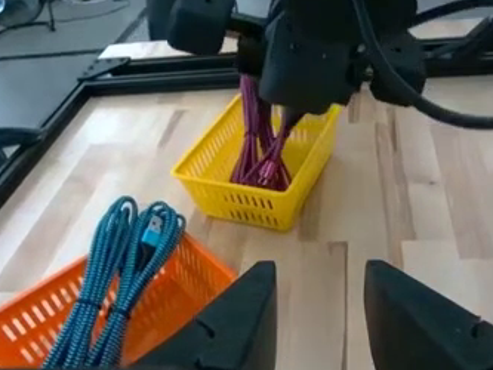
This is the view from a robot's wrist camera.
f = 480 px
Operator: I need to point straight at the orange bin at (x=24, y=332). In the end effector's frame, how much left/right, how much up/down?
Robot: Left: 19.0 cm, then down: 14.9 cm.
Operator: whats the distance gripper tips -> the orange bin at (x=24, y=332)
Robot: Roughly 30.4 cm.
